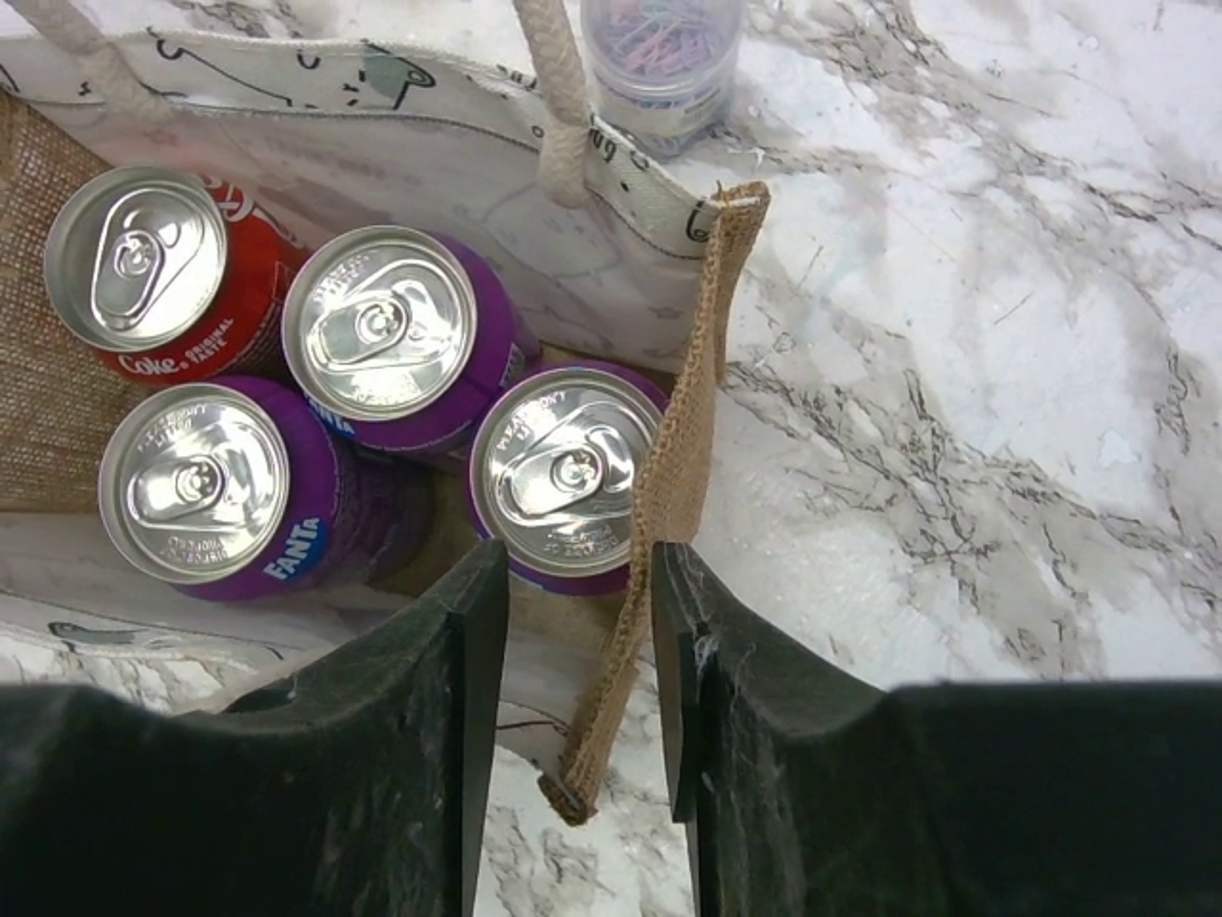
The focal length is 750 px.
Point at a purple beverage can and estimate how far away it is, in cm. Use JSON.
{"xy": [566, 438], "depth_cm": 19.5}
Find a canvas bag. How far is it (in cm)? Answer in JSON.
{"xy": [346, 134], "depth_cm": 20.3}
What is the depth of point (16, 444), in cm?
22.4
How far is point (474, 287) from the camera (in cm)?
20.1
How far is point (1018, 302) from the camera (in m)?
0.304
